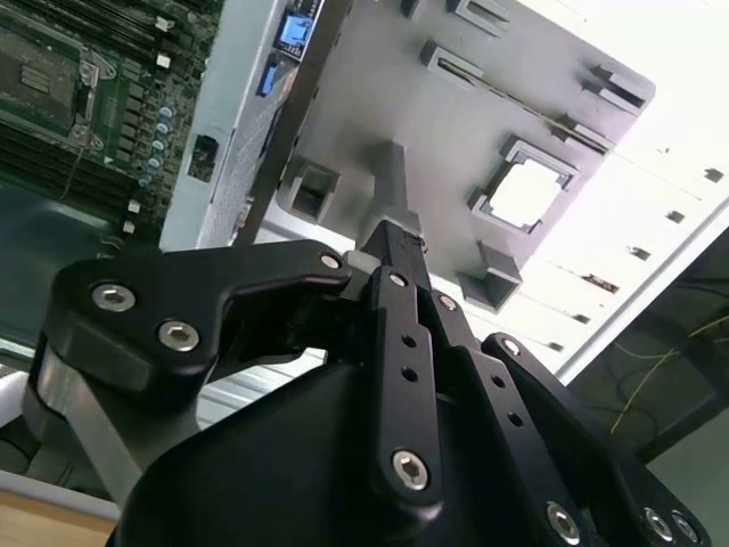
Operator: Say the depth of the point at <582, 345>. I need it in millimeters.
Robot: 447 mm
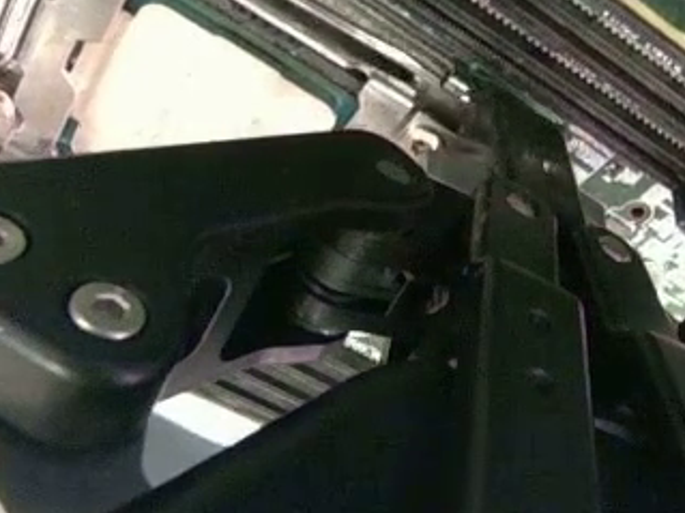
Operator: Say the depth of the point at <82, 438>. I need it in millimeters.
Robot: 74 mm
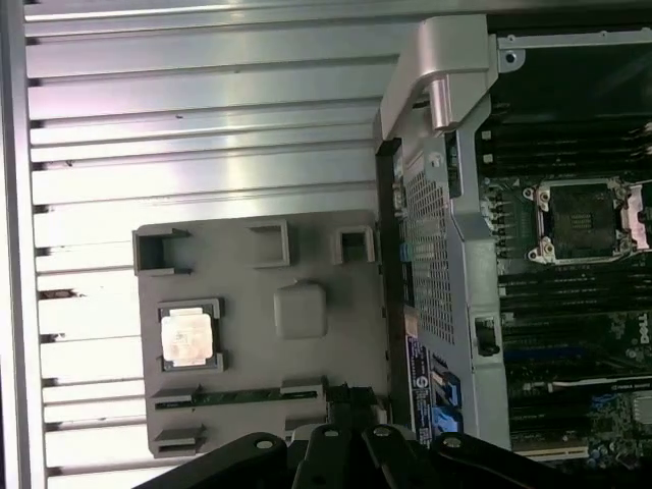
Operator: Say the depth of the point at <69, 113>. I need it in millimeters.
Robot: 372 mm
